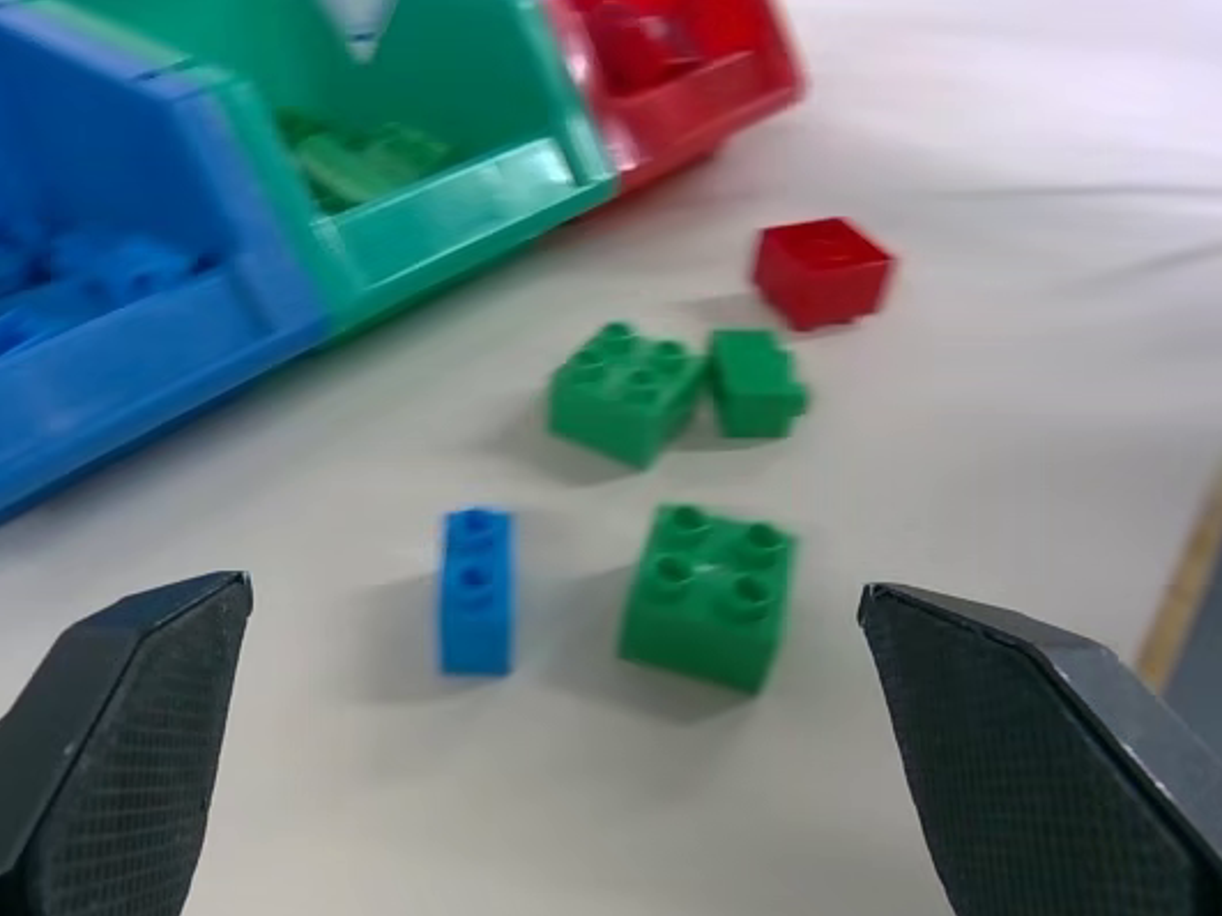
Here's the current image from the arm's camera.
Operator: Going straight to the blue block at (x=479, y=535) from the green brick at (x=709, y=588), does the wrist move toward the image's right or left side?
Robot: Left
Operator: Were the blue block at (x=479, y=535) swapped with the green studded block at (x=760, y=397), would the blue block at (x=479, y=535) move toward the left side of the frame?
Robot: No
